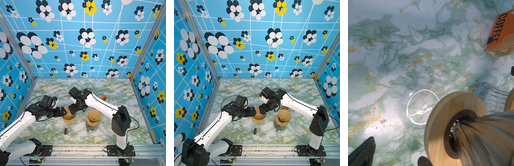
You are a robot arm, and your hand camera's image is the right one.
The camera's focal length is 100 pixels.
[request] How far laterally do the gripper fingers have to travel to be aligned with the collar @ 438,132?
[reply] right: 1.8 cm
[request] Quick check: fingertips to the collar @ 438,132, along the approach axis, how far?
[reply] 1.7 cm
